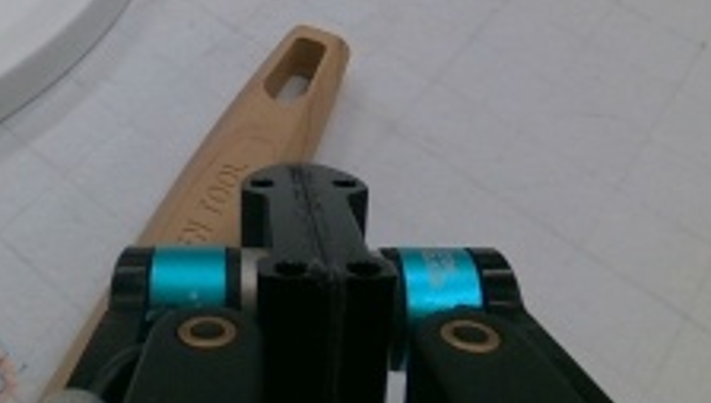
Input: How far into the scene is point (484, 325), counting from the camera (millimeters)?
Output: 74 millimeters
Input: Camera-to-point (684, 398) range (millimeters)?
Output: 145 millimeters
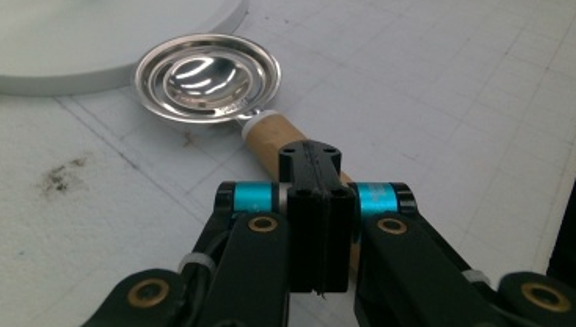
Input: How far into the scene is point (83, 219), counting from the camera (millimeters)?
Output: 129 millimeters
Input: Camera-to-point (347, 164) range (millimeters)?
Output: 154 millimeters
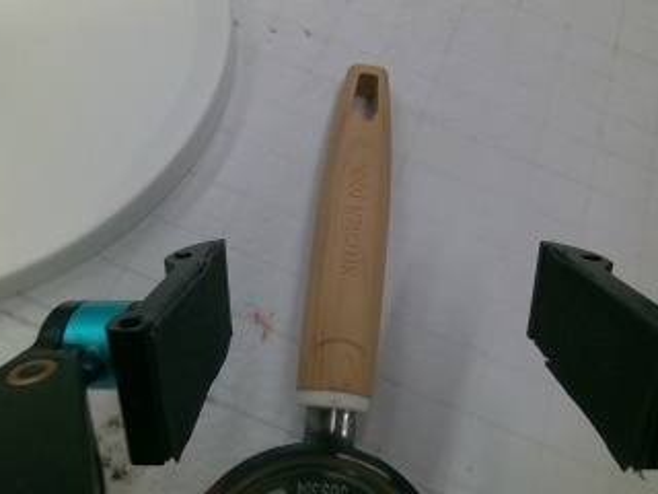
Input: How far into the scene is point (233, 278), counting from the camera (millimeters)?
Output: 146 millimeters
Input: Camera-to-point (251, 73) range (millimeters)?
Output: 175 millimeters
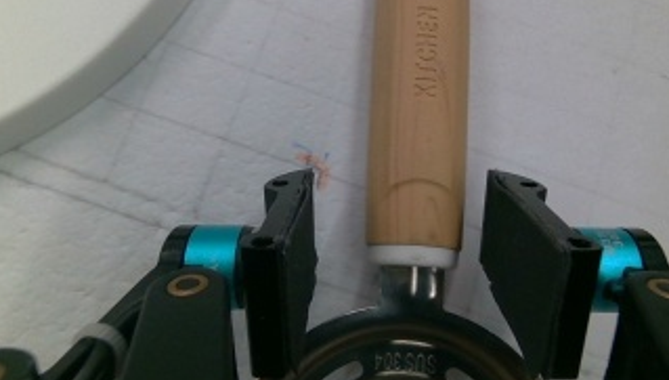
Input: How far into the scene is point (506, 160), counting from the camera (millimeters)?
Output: 118 millimeters
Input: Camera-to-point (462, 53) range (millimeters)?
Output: 105 millimeters
